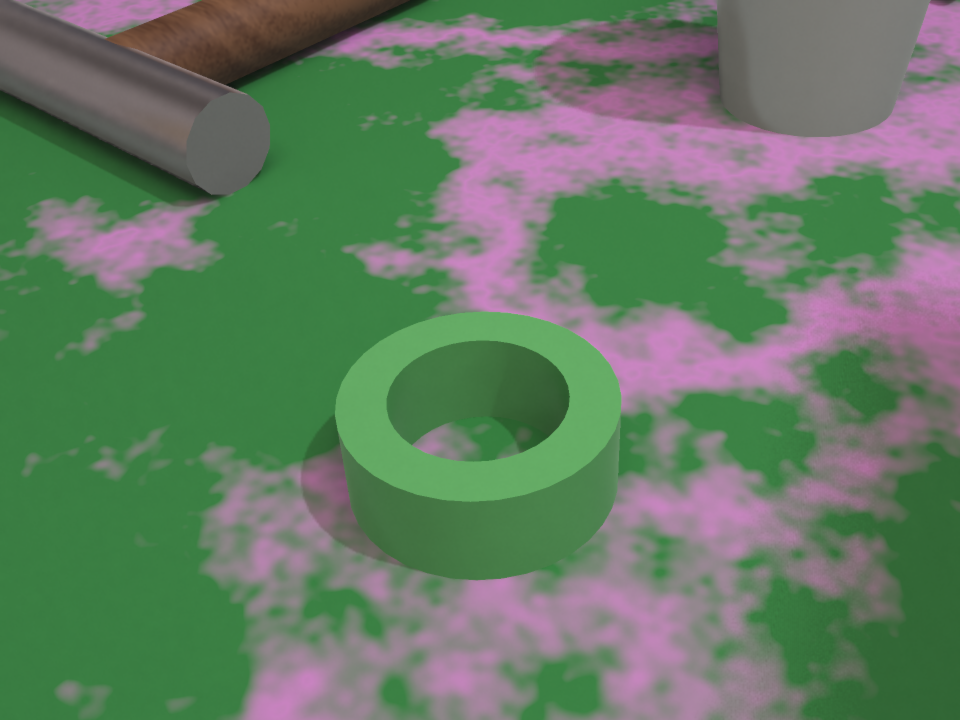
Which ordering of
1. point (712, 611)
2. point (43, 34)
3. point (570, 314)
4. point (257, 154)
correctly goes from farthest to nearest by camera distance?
1. point (43, 34)
2. point (257, 154)
3. point (570, 314)
4. point (712, 611)

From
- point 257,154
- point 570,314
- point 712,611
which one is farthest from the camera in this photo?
point 257,154

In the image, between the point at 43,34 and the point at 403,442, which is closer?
the point at 403,442

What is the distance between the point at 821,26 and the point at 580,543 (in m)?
0.158

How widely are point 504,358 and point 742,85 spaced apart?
13.6 centimetres

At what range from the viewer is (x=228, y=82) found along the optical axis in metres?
0.333

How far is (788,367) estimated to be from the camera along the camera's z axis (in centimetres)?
22.5

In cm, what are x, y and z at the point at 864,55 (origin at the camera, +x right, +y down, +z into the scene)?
(9.7, -7.7, 28.1)

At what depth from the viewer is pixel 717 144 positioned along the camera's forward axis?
29.8 centimetres

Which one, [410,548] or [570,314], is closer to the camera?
[410,548]

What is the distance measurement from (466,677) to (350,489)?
40 mm

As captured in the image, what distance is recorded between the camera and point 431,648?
0.176 meters

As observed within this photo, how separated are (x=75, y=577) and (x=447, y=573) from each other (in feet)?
0.211

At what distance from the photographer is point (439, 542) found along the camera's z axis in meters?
0.182

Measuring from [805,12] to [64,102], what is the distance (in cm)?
19.7

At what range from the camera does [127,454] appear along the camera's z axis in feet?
0.703

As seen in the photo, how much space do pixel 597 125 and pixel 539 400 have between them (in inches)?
4.95

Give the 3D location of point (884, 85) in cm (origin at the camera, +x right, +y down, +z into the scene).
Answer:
(10.6, -7.2, 29.2)

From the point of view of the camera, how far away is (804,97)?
0.953 feet

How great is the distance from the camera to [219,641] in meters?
0.179

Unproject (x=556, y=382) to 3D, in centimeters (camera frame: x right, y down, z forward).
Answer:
(1.4, 0.4, 20.1)

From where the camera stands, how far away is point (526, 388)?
0.688 ft

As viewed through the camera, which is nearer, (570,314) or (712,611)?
(712,611)
